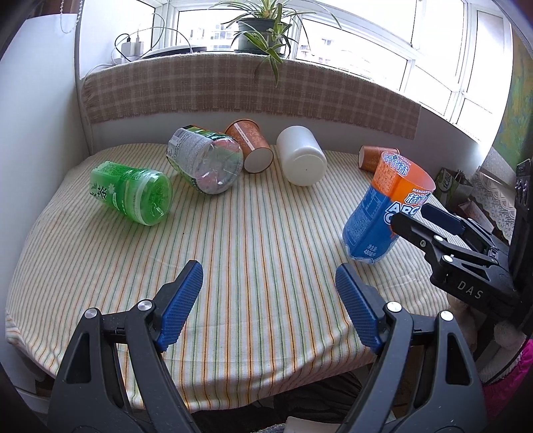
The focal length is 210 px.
(1) Depth of the brown paper cup at [250, 146] from the viewer? In mm, please. Format: JSON
Solution: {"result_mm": 297}
(2) Can you tell whether the white cup at [301, 156] is broader than 200 millimetres? Format: JSON
Solution: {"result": false}
(3) Compare the depth of the green bottle cup at [133, 193] and the white cup at [301, 156]. Which is farther? Format: JSON
Solution: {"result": "white cup"}
